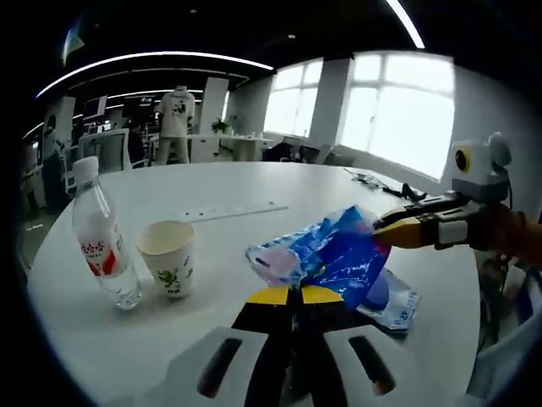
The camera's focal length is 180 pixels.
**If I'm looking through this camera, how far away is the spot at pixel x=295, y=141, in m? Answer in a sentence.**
In camera coordinates, the spot at pixel x=295, y=141 has a depth of 2.687 m.

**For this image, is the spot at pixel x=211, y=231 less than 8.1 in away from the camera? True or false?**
false

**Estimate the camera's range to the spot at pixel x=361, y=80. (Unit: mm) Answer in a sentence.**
The distance between the lens and the spot at pixel x=361, y=80 is 2114 mm.

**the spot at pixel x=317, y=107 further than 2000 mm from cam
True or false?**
true

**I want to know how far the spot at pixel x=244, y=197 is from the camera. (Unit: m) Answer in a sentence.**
The camera is separated from the spot at pixel x=244, y=197 by 0.504 m.

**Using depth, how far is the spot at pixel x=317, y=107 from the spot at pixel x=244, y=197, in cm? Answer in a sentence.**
The real-world distance between the spot at pixel x=317, y=107 and the spot at pixel x=244, y=197 is approximately 300.2 cm.

